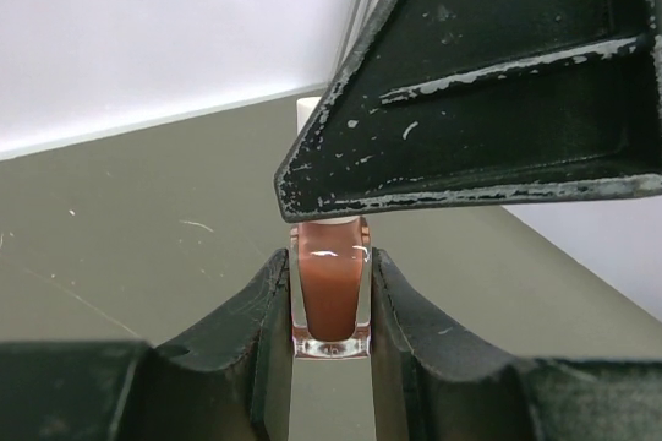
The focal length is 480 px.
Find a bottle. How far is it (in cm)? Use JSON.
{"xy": [329, 248], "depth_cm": 11.5}
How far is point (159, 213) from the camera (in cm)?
56.3
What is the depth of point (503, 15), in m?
0.086
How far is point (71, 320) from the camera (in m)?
0.436
